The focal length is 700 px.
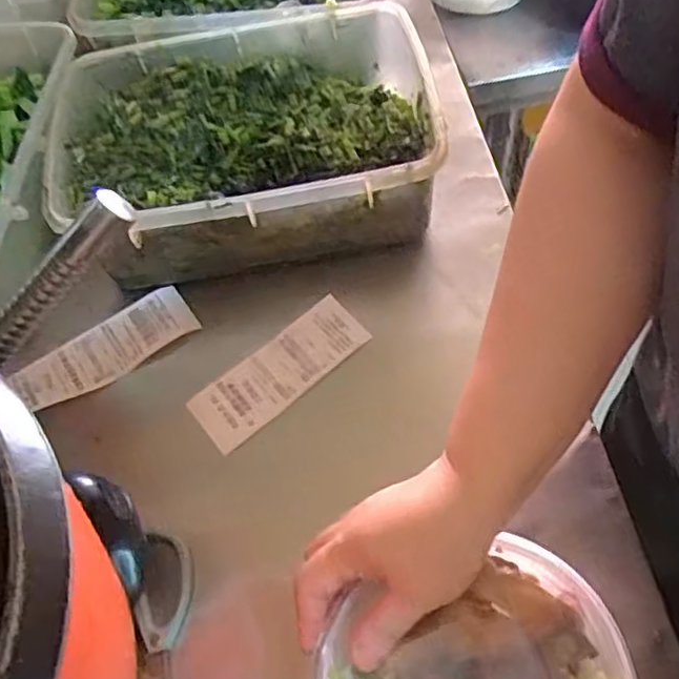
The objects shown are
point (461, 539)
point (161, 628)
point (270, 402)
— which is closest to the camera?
point (461, 539)

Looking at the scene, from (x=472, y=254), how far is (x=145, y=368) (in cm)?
27.5

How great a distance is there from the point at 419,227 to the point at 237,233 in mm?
149

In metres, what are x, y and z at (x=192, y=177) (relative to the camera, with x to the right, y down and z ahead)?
(-0.120, -0.134, 0.570)

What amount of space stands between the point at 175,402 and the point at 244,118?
24.2cm

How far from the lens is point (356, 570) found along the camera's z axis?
371mm

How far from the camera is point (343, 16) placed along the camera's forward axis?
58.7 cm

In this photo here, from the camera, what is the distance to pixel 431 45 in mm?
687

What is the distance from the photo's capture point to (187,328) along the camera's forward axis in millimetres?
569

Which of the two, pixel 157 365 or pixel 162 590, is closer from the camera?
pixel 162 590

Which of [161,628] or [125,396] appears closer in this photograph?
[161,628]

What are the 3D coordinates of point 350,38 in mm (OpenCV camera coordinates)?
(10, -267, 601)

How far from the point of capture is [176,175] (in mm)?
566

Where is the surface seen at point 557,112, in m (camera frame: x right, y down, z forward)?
(0.105, -0.109, 0.324)

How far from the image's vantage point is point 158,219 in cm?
49.8

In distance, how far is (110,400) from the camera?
0.550 metres

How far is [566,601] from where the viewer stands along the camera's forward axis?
0.390 meters

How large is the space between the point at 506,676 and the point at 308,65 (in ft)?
1.620

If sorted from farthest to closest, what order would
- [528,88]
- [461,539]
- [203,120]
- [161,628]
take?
[528,88] → [203,120] → [161,628] → [461,539]

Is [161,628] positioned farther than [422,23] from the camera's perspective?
No

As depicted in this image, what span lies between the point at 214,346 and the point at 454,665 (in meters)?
0.306

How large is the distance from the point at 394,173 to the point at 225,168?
0.162 m

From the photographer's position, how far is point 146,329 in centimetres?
56.5
